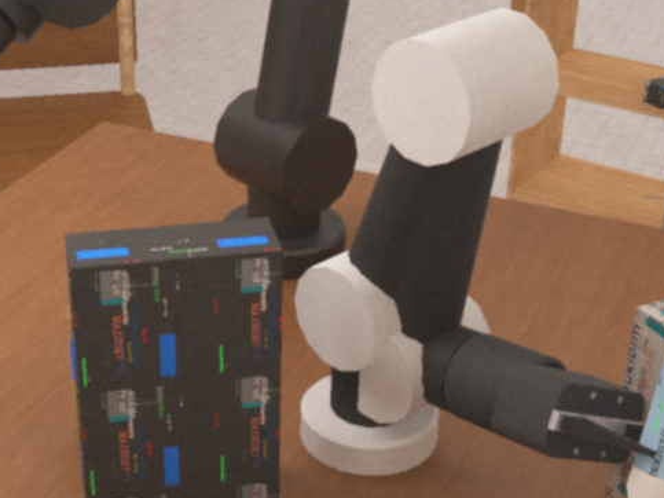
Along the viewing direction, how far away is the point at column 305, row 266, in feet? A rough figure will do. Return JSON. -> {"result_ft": 5}
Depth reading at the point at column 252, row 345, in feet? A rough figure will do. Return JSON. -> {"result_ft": 3}
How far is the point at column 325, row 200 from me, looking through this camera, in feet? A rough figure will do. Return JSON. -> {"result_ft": 5}
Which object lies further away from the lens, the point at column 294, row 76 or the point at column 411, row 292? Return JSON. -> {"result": "point at column 294, row 76"}
